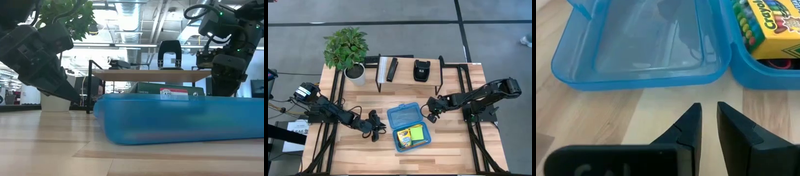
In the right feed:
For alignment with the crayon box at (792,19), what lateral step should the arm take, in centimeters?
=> Right by 7.6 centimeters.
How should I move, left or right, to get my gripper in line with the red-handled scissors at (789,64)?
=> Right.
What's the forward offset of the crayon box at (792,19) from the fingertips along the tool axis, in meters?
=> 0.066 meters.
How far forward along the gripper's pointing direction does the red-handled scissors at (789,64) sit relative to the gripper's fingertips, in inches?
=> 2.8 inches.
